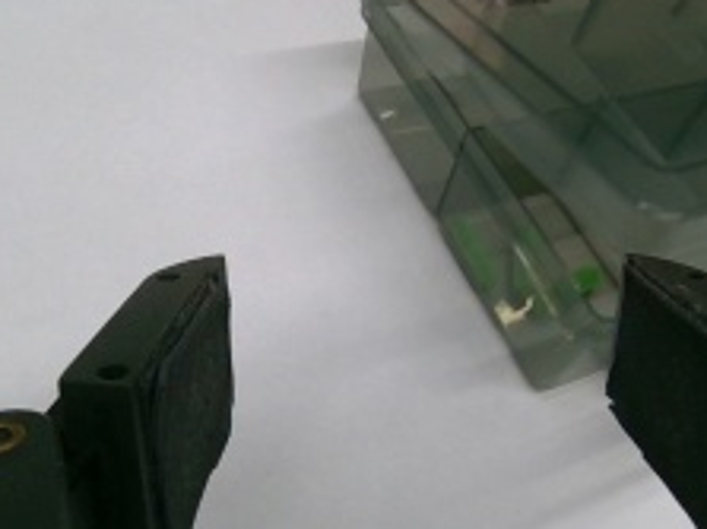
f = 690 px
Weighing the point at 648,4 against the point at 350,495 for camera distance, the nearer is the point at 350,495.
For the point at 426,438 versus the point at 153,305, the deeper object is the point at 426,438.
Measured from the camera, the point at 71,175 is 20.7cm away.
The range from the camera to the point at 128,274 is 19.0cm.
